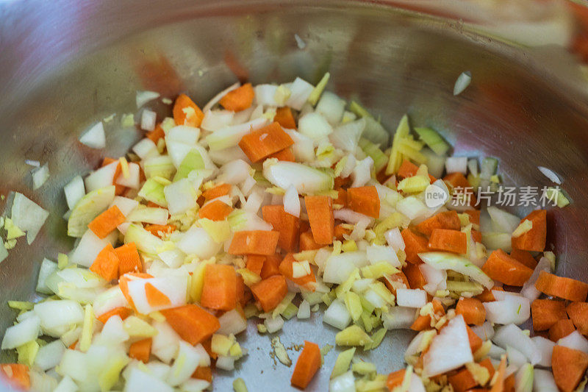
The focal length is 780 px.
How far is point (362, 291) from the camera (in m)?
0.253
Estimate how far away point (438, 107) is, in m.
0.288
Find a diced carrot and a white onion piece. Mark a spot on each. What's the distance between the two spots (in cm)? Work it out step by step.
Diced carrot: pixel (192, 323), depth ~ 23.8 cm
White onion piece: pixel (448, 348), depth ~ 23.6 cm
Offset across the image ~ 7.8 cm
Depth offset = 23.8 - 23.6 = 0.2 cm
Straight-line distance = sqrt(offset across the image**2 + depth offset**2) = sqrt(7.8**2 + 0.2**2) = 7.8 cm
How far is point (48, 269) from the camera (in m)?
0.256
